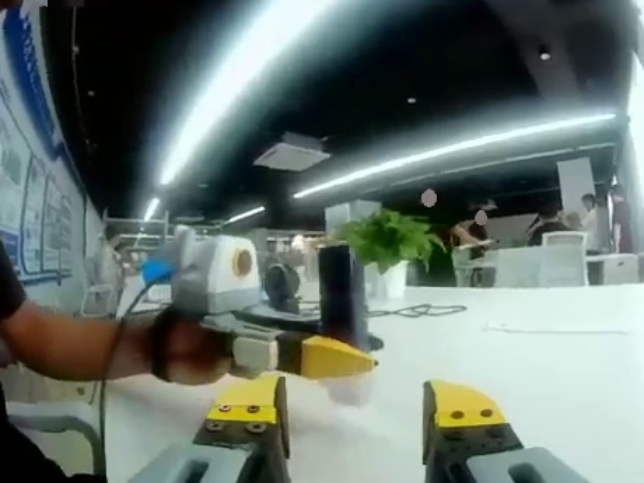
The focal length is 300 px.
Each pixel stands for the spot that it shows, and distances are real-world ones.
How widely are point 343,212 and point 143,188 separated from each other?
399.5cm

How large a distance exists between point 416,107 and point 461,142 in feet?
3.195

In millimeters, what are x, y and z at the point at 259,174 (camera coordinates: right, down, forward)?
(-1068, -1119, 4853)

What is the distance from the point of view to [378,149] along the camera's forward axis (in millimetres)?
4158

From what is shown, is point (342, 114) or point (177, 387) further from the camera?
point (342, 114)

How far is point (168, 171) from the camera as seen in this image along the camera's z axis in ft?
14.365

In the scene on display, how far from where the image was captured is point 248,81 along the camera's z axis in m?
2.644

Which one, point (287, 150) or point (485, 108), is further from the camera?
point (287, 150)

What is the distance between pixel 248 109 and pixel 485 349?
3413mm

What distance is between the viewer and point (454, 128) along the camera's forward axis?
3.451 metres

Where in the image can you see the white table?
[633,385]

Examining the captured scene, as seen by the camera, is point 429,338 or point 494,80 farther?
point 494,80

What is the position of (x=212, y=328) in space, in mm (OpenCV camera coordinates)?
(-87, 66, 213)

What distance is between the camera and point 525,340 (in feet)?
1.228

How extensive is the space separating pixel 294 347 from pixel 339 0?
2.386 metres

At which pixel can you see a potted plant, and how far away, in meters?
[388, 238], 0.957 meters

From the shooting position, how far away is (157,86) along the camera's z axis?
2.439m

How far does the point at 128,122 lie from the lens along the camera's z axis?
9.614 ft

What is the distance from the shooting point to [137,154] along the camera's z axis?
12.255ft
